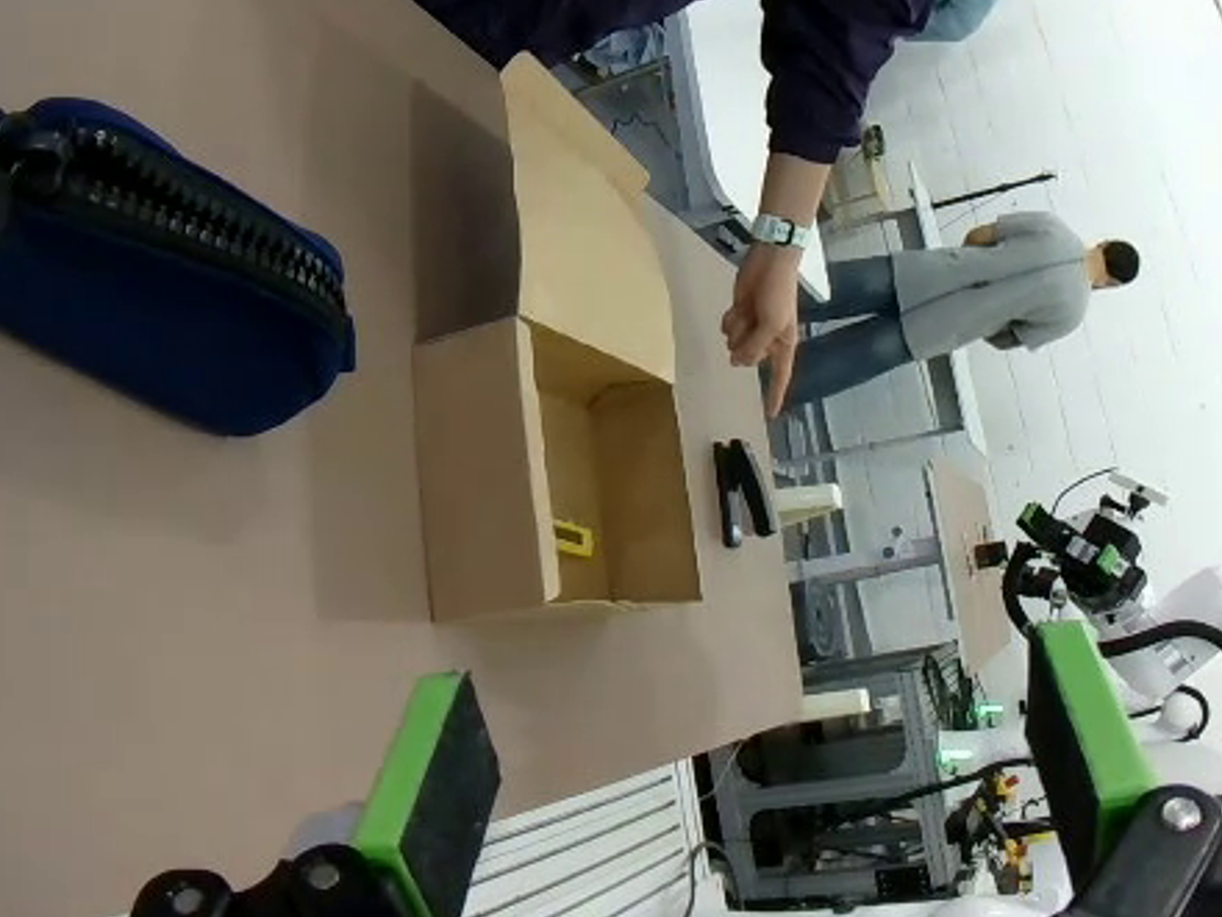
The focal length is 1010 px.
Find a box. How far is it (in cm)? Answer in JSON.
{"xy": [495, 471], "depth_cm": 60.3}
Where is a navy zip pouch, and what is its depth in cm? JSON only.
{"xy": [76, 229], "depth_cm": 32.8}
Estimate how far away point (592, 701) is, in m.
0.760
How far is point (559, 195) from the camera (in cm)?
70.0
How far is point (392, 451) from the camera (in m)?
0.601
